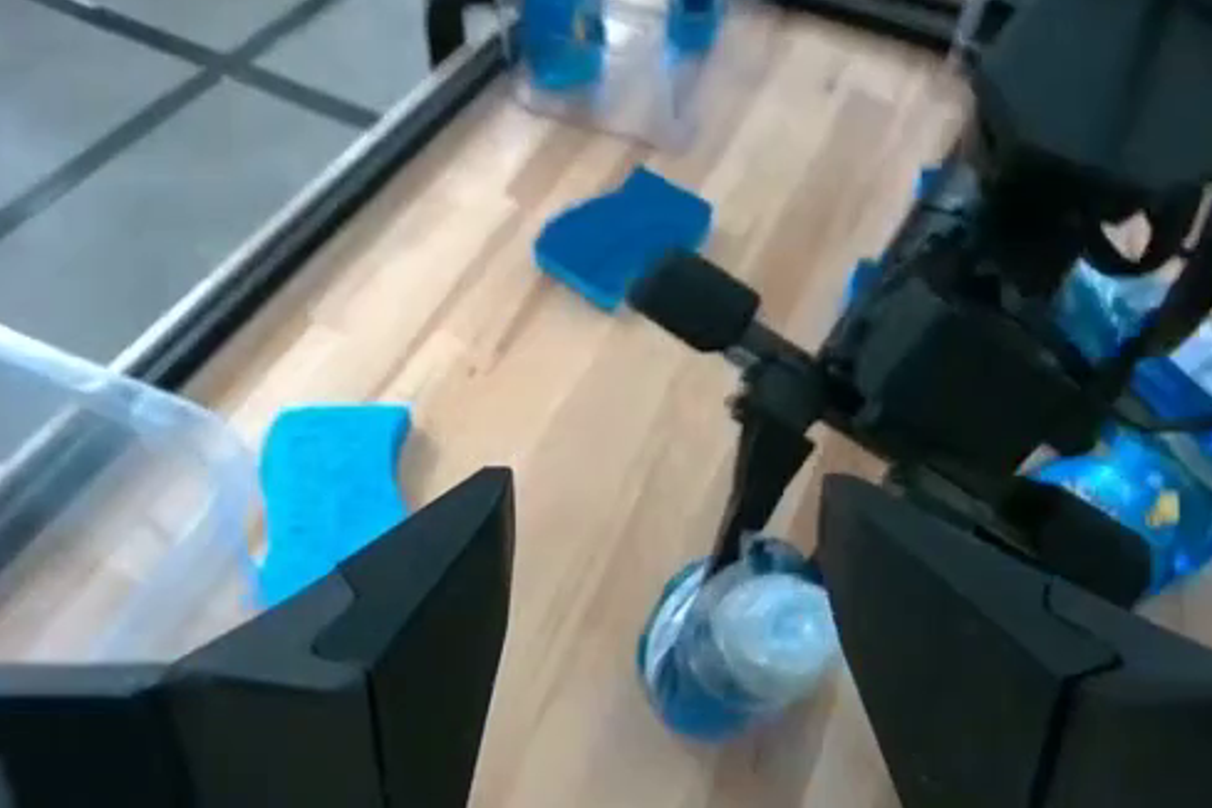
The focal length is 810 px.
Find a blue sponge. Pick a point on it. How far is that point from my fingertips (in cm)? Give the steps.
Where the fingertips would meet: at (684, 516), depth ≈ 11.0 cm
Blue sponge: at (333, 444), depth ≈ 39.3 cm
Ahead = object depth − fingertip depth = 39.3 − 11.0 = 28.3 cm
Right of the fingertips ≈ -14.6 cm
Down from the fingertips ≈ 1.4 cm
Total distance = √(ahead² + right² + down²) = √(28.3² + (-14.6)² + 1.4²) = 31.9 cm
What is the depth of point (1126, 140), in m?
0.190
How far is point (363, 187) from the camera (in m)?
0.519
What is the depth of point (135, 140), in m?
1.870
